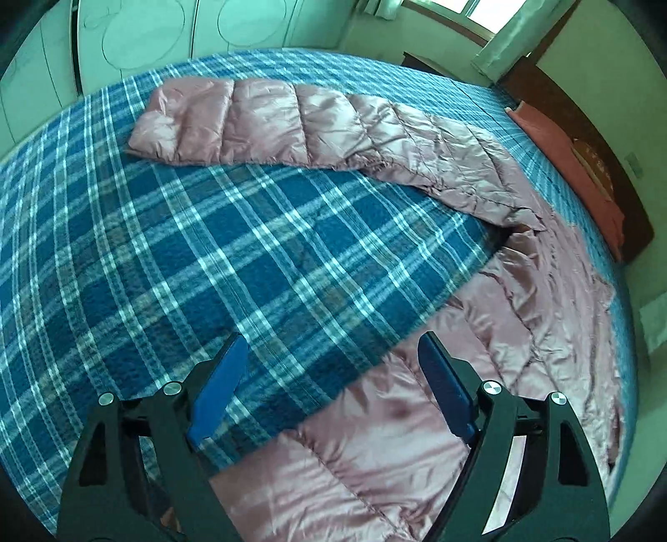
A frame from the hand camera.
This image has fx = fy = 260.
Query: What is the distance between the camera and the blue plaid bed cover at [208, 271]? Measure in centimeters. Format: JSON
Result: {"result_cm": 16}
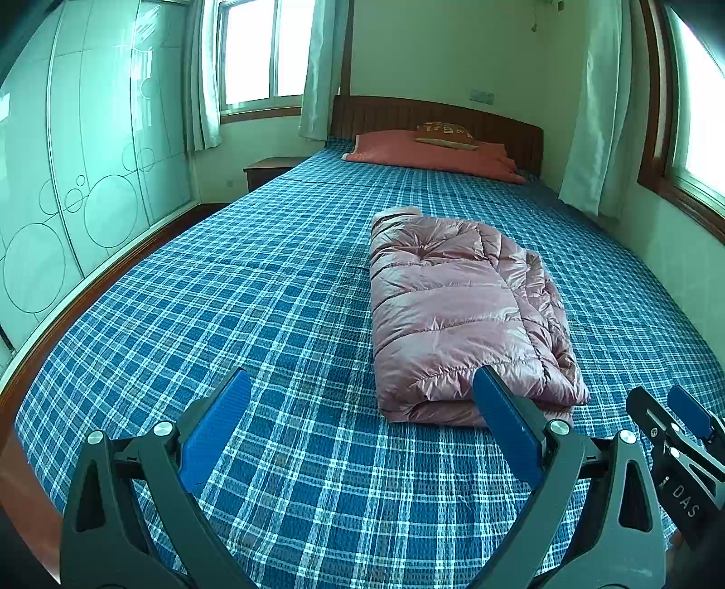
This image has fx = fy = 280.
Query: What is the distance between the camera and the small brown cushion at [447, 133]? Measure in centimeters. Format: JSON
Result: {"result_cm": 140}
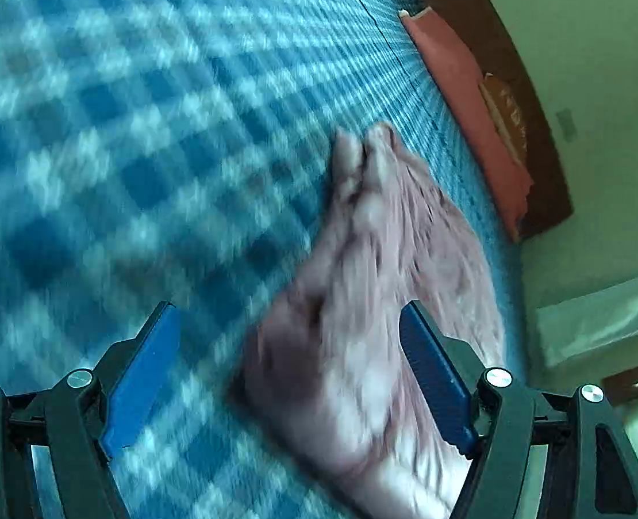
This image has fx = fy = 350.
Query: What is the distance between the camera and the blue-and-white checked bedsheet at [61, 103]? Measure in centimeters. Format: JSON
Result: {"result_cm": 11}
